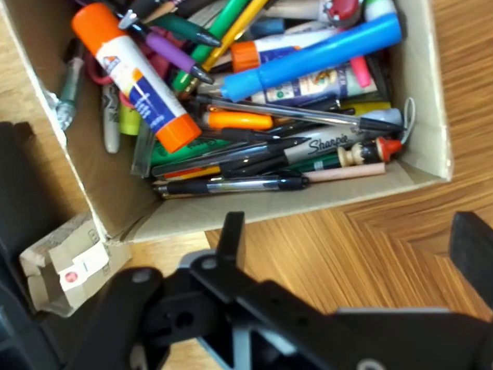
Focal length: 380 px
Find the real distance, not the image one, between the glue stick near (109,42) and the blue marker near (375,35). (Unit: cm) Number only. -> 17.1
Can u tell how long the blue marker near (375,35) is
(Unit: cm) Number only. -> 12.0
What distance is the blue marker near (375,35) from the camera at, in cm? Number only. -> 23.6
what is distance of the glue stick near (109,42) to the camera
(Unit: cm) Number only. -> 24.9
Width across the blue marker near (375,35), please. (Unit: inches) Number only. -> 0.6
